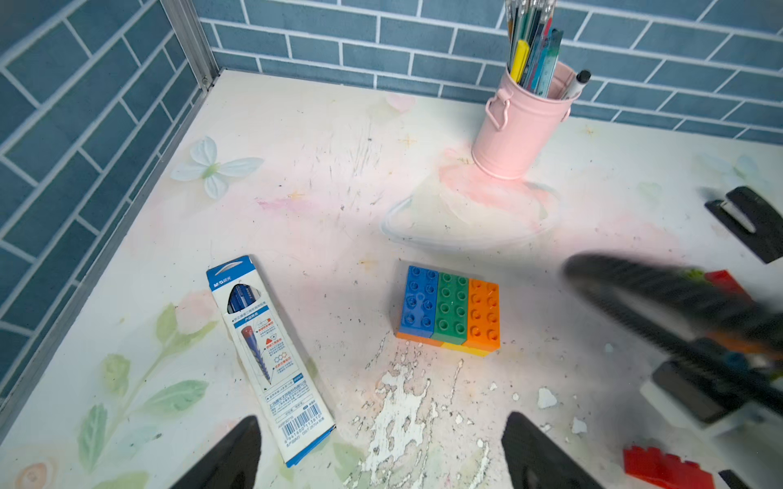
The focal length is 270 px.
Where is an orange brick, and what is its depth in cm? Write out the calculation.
Location: (482, 291)
Edge pixels: (481, 349), (487, 283)
Size in pixels = sqrt((487 - 481)^2 + (349 - 283)^2) = 66 px
True size ≈ 6.4 cm
Distance = focal length * true size / size in pixels = 270 * 6.4 / 66 = 26.2 cm
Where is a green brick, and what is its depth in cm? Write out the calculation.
Location: (452, 284)
Edge pixels: (448, 342), (456, 275)
Size in pixels = sqrt((456 - 448)^2 + (342 - 275)^2) = 67 px
True size ≈ 6.5 cm
Distance = focal length * true size / size in pixels = 270 * 6.5 / 67 = 26.2 cm
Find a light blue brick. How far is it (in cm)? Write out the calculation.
Location: (360, 56)
Edge pixels: (343, 54), (408, 63)
Size in pixels = sqrt((408 - 343)^2 + (63 - 54)^2) = 66 px
True size ≈ 11.8 cm
Distance = focal length * true size / size in pixels = 270 * 11.8 / 66 = 48.3 cm
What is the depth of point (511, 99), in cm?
33.5
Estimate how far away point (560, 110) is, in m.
0.331
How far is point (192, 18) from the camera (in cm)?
45.9
